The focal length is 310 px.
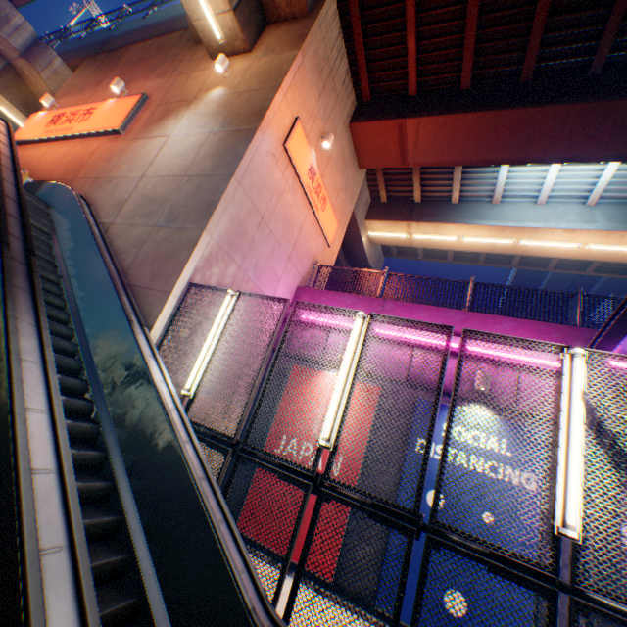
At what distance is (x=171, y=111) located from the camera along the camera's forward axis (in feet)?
30.7

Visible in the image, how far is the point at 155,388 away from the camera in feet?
14.8

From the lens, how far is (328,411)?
4230 mm

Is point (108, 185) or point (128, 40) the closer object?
point (108, 185)

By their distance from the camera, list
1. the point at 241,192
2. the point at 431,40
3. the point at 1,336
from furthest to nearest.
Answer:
the point at 431,40
the point at 241,192
the point at 1,336

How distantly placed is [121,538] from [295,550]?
15.5 feet

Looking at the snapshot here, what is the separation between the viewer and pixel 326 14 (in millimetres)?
9320

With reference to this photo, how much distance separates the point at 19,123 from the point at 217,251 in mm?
18329

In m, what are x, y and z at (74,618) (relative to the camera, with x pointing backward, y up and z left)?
(-1.87, -1.82, 1.42)

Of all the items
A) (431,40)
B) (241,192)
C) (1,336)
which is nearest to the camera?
(1,336)

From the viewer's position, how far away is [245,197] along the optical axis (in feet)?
24.3

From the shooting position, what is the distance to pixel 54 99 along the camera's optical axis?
498 inches

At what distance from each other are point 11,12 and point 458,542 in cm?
2350

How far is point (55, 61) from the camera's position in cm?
1508

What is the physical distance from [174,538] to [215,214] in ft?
18.4

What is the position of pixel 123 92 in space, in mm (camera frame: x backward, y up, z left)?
(-11227, 7911, 6789)

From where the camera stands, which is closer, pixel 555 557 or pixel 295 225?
pixel 555 557

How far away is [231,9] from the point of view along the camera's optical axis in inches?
331

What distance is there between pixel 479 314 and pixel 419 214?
30.2 ft

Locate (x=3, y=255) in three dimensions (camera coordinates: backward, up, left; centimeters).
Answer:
(-352, 65, 348)

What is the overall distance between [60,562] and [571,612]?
416cm

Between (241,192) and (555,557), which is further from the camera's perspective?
(241,192)

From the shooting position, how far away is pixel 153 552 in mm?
3531
